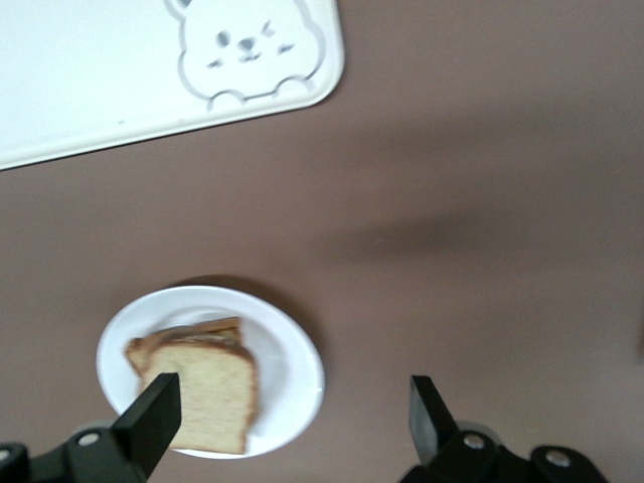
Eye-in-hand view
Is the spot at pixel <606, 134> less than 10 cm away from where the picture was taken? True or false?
false
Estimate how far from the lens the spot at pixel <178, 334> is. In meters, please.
0.377 m
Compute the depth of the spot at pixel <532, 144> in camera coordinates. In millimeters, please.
337 mm
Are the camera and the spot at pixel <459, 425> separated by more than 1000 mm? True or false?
false
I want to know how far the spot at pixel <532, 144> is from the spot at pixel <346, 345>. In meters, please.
0.266 m
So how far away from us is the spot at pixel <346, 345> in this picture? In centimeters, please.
42.0 cm
